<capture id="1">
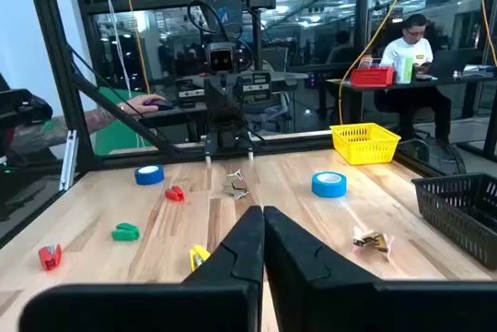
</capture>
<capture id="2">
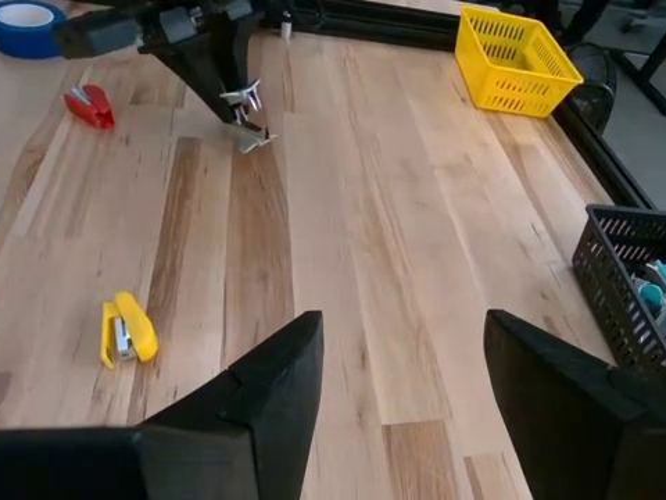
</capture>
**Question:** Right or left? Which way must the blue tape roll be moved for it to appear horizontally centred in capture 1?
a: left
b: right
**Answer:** a

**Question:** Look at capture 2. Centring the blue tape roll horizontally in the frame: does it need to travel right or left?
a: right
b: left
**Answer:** a

